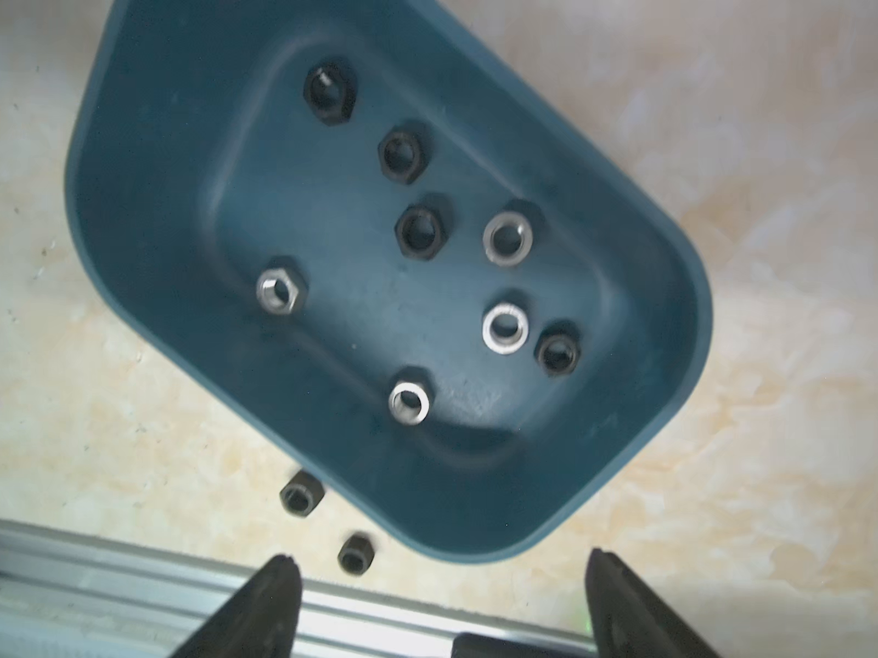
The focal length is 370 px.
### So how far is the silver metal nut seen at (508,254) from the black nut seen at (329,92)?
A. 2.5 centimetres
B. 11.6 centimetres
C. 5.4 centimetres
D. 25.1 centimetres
B

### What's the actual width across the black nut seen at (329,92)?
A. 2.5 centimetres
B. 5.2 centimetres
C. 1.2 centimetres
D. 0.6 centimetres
A

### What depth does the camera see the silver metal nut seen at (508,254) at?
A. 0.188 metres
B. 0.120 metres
A

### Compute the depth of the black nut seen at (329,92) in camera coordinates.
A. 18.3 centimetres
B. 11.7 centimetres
A

